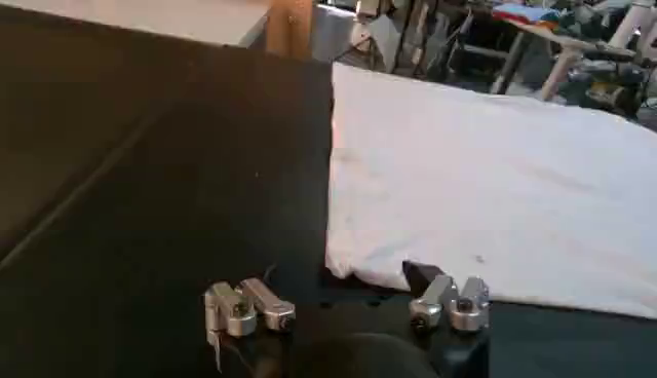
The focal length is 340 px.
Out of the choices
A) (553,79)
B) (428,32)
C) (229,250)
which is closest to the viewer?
(229,250)

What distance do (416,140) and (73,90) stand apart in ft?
1.390

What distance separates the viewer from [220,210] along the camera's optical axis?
285 millimetres

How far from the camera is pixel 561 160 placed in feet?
1.455

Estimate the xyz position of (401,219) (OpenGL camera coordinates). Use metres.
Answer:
(0.069, -0.027, -0.310)

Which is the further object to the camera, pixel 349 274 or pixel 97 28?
pixel 97 28

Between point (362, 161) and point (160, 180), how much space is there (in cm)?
20.1

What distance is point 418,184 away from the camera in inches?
13.98

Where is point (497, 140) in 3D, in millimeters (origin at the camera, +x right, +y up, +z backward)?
(234, 67, -461)

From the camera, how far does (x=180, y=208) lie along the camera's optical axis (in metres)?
0.280

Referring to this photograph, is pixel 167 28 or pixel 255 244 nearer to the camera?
pixel 255 244

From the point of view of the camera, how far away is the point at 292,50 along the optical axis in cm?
111.9

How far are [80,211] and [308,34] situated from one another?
3.081ft

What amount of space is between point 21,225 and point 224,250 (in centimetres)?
14.5

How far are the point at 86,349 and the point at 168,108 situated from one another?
299mm

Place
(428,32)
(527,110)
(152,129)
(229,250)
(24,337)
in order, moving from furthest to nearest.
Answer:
(428,32) > (527,110) > (152,129) > (229,250) > (24,337)

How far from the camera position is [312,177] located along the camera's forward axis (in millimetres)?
341

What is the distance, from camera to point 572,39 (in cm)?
154.3

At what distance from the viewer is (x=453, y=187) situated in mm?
362

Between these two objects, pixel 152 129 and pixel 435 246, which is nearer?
pixel 435 246

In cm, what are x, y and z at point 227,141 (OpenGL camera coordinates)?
(-10.8, 5.3, -37.1)

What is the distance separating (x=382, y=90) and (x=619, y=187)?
0.332m

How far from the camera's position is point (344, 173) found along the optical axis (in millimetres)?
350
